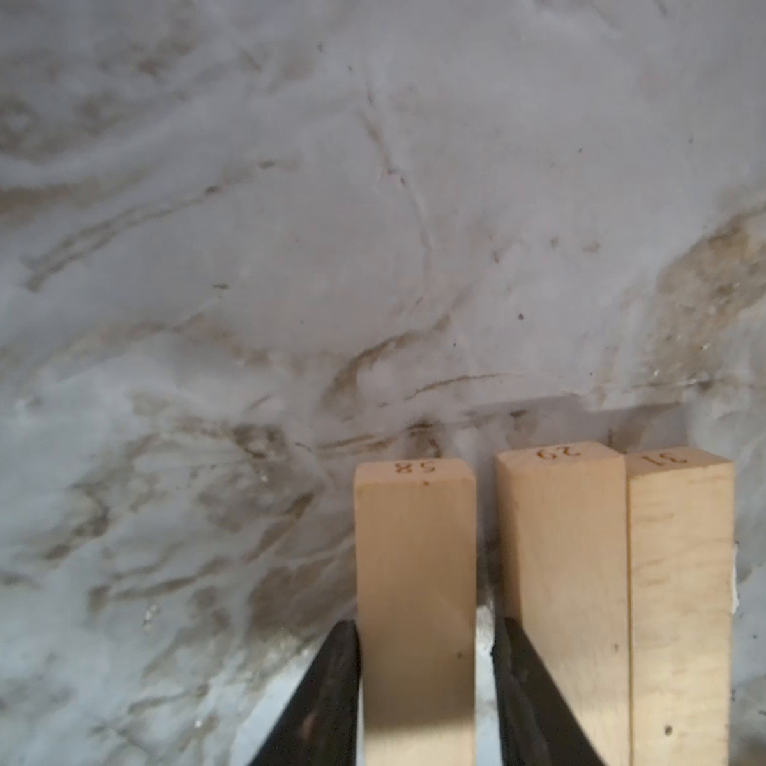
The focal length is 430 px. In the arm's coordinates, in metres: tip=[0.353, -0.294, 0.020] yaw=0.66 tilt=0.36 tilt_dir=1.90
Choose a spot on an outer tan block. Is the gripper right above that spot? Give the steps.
Outer tan block: at (414, 563)
Spot straight below the gripper: (428, 654)
Error right in the picture ~ -0.003 m
Error up in the picture ~ 0.022 m
Picture right, in the arm's axes = (cos(yaw), sin(yaw)) = (cos(0.66), sin(0.66)) = (0.790, 0.613)
Picture up, in the arm's axes = (-sin(yaw), cos(yaw)) = (-0.613, 0.790)
Move = error right * picture right + error up * picture up = -0.003 * (0.790, 0.613) + 0.022 * (-0.613, 0.790) = (-0.016, 0.016) m
New position = tip + move = (0.353, -0.294) + (-0.016, 0.016) = (0.337, -0.278) m
Distance to move = sqrt((-0.016)**2 + 0.016**2) = 0.023 m
Lined up (within 0.02 m)? 0.023 >= 0.02, so no
